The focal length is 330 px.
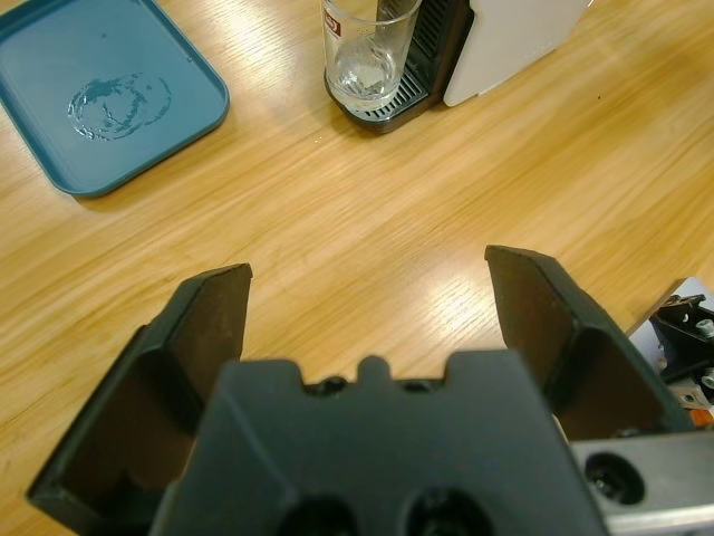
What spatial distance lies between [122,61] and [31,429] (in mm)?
329

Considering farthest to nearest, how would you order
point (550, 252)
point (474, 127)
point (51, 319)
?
point (474, 127), point (550, 252), point (51, 319)

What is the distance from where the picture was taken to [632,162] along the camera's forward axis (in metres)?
0.34

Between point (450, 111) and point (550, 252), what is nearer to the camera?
point (550, 252)

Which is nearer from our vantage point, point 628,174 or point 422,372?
point 422,372

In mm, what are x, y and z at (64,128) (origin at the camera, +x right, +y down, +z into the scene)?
(-269, -144, 289)

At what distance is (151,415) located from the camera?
7.3 centimetres

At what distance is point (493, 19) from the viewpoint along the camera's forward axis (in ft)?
0.81

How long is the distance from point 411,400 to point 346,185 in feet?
0.92

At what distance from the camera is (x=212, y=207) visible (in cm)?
29.0

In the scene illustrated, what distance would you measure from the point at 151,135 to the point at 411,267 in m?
0.26

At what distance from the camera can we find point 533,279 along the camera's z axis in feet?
0.31

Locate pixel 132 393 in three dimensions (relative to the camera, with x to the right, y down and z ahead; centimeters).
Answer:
(-4.8, 2.1, 6.8)

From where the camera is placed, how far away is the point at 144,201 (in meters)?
0.28

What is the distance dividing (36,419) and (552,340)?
344mm

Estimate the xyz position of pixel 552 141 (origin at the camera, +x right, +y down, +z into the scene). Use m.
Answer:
(0.194, -0.153, 0.341)

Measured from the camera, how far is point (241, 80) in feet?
1.05

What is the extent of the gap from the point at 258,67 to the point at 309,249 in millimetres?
195

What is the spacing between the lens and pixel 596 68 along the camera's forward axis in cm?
36.8

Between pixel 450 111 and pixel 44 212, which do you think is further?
pixel 450 111

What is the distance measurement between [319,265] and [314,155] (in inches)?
4.20

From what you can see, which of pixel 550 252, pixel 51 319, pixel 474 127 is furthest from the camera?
pixel 474 127

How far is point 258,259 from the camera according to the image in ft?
0.93
